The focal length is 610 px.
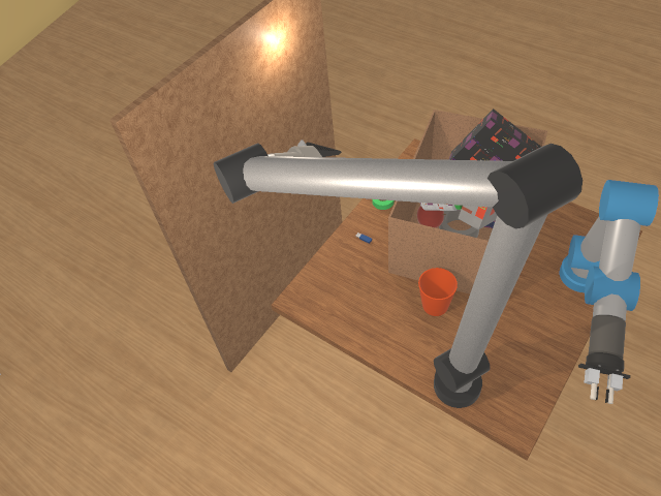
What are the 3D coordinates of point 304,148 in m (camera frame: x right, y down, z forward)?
(-0.053, -0.202, 1.239)

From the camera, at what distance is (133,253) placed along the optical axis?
2655 mm

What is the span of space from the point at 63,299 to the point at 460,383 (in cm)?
187.2

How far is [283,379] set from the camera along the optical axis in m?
2.239

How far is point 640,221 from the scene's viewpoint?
1167 millimetres

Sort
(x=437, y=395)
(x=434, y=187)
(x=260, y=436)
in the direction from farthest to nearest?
(x=260, y=436), (x=437, y=395), (x=434, y=187)

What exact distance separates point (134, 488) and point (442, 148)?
1486 millimetres

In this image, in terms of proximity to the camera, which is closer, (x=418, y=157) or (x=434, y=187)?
(x=434, y=187)

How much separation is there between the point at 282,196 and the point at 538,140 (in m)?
0.843

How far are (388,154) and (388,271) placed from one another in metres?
1.418

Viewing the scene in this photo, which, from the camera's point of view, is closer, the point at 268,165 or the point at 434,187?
the point at 434,187

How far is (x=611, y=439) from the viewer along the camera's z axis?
201.3 centimetres

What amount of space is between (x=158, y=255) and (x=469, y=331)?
6.001ft

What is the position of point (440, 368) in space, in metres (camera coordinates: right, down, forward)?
(0.234, 0.256, 1.294)

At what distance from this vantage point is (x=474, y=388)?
4.408 ft

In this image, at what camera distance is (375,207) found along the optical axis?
1.730 metres

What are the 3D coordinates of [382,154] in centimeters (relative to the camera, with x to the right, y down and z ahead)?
(24.9, -44.6, 290.7)

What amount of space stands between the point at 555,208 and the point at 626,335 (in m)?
1.715

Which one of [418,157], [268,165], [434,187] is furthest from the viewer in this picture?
[418,157]

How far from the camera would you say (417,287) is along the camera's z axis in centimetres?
155.6

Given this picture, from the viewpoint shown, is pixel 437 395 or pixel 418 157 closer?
pixel 437 395

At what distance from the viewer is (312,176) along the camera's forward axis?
0.979 meters

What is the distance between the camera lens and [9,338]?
2.441 metres
